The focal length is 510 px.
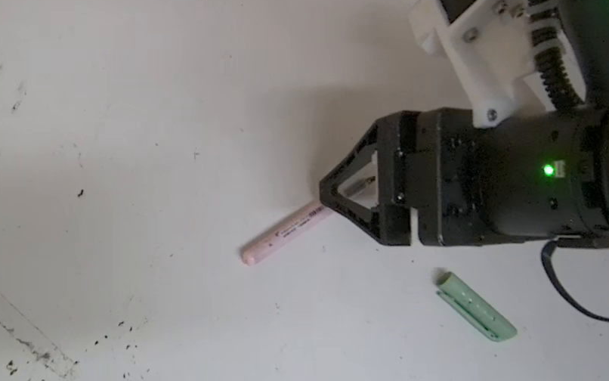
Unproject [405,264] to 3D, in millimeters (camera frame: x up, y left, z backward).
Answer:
(-51, -66, -388)

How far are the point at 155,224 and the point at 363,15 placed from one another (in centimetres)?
26.2

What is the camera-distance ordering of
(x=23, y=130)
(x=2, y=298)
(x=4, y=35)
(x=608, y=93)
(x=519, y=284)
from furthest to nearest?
(x=519, y=284) > (x=4, y=35) > (x=23, y=130) > (x=2, y=298) > (x=608, y=93)

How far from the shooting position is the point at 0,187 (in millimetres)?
285

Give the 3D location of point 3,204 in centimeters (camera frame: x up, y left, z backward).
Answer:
(-0.7, 18.7, -28.1)

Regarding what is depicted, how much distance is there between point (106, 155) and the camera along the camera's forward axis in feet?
1.063

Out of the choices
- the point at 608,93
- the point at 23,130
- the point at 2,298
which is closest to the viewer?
the point at 608,93

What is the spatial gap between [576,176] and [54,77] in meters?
0.301

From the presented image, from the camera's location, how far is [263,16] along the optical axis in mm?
429

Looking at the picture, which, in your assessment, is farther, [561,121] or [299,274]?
[299,274]

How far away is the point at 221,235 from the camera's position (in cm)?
33.7

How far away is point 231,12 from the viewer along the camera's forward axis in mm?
417

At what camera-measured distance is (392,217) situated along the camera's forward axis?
0.299 meters

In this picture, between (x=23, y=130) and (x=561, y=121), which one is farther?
(x=23, y=130)

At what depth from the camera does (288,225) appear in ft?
1.180

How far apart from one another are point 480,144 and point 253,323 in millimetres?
157

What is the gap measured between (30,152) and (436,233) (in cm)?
24.6

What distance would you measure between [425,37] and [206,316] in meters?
0.201

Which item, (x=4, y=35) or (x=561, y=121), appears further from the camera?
(x=4, y=35)

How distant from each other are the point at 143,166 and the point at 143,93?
0.056 m

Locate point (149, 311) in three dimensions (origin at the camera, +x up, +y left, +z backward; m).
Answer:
(-0.070, 0.095, -0.296)

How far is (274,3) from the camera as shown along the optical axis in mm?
440

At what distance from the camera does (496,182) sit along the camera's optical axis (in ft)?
0.912
